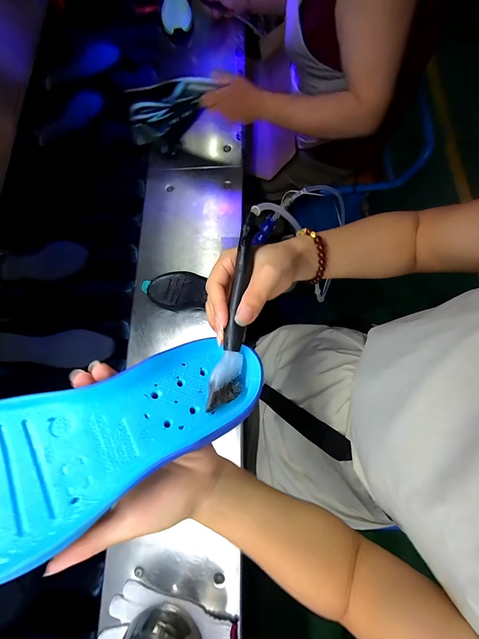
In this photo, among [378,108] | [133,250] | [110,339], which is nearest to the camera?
[378,108]

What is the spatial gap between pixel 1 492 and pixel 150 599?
45.1cm

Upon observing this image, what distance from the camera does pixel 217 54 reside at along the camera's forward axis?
0.846 meters

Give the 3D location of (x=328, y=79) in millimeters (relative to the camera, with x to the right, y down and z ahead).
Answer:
(199, -535, 602)

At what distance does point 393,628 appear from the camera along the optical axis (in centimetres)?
19.8

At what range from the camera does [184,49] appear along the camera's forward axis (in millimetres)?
806

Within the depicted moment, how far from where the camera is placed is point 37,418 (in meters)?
0.189

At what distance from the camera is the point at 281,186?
2.736 ft

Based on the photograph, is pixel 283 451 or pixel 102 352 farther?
pixel 102 352

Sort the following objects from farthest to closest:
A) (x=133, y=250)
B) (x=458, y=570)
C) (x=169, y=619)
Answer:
(x=133, y=250), (x=169, y=619), (x=458, y=570)

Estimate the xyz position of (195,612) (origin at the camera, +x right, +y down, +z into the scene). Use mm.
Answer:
(-72, 476, 439)

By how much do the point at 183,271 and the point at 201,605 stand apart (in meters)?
0.592

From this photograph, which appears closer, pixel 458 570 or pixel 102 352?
pixel 458 570

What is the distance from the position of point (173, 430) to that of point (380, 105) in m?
0.636

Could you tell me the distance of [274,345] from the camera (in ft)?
1.882

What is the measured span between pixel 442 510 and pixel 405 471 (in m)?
0.034

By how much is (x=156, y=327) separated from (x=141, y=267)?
0.476 feet

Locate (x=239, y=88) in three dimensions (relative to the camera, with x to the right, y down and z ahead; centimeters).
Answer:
(0.0, -45.3, 52.9)

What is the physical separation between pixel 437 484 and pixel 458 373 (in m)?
0.072

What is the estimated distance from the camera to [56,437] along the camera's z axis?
0.617 feet

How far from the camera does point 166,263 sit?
0.593 meters

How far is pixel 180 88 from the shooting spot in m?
0.525
